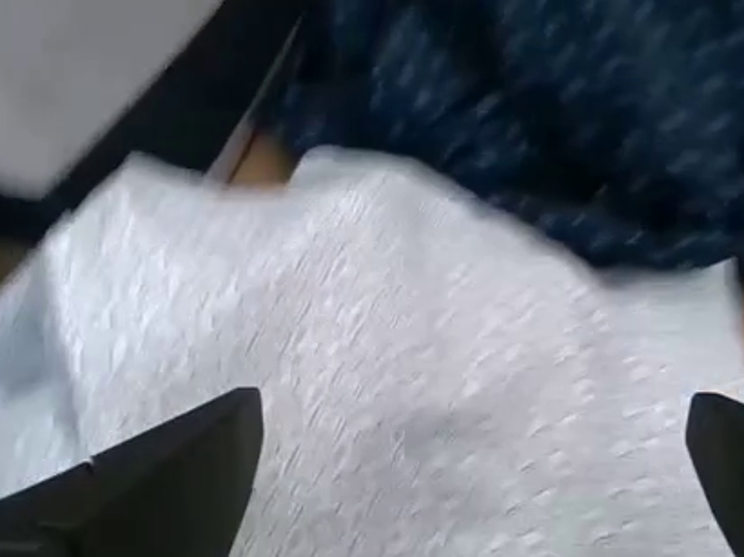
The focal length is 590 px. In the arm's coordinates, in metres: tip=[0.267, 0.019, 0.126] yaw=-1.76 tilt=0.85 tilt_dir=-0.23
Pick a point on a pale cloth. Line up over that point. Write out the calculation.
Pale cloth: pixel (438, 322)
Spot straight below the gripper: (447, 512)
Gap right in the picture ≈ -0.003 m
Gap up in the picture ≈ 0.057 m
Picture right, in the arm's axes = (cos(yaw), sin(yaw)) = (cos(-1.76), sin(-1.76)) = (-0.188, -0.982)
Picture up, in the arm's axes = (-sin(yaw), cos(yaw)) = (0.982, -0.188)
Move = gap right * picture right + gap up * picture up = -0.003 * (-0.188, -0.982) + 0.057 * (0.982, -0.188) = (0.057, -0.008) m
New position = tip + move = (0.267, 0.019) + (0.057, -0.008) = (0.324, 0.011) m
Length of the move = sqrt(0.057^2 + (-0.008)^2) = 0.058 m
Already lined up (within 0.02 m)? 0.058 >= 0.02, so no
